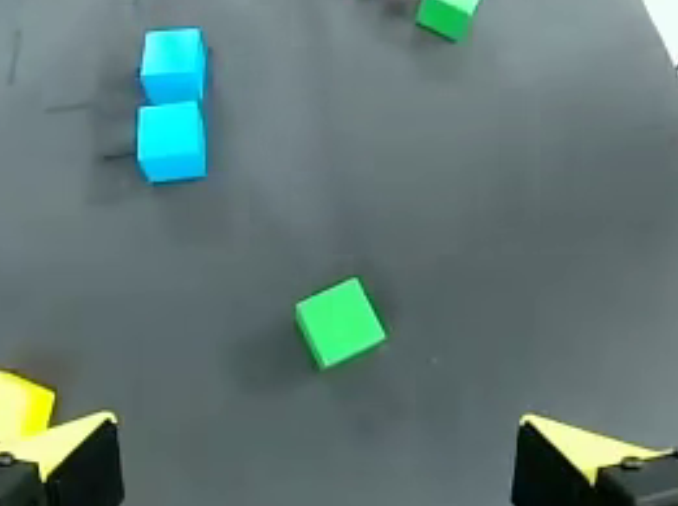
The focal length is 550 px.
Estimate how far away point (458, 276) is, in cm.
27.2
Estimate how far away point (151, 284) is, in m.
0.26
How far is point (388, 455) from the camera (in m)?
0.24
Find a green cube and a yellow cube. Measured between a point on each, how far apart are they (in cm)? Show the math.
Green cube: at (336, 325), depth ≈ 23.1 cm
Yellow cube: at (11, 403), depth ≈ 20.9 cm
Offset in the image plane ≈ 15.0 cm
Depth offset = 23.1 - 20.9 = 2.2 cm
Total distance = √(offset in the image plane² + depth offset²) = √(15.0² + 2.2²) = 15.2 cm
